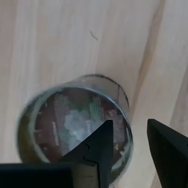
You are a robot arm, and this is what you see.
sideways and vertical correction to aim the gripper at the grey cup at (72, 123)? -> 3.6cm left and 0.1cm up to line up with the grey cup at (72, 123).
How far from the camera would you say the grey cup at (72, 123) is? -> 11.0cm.
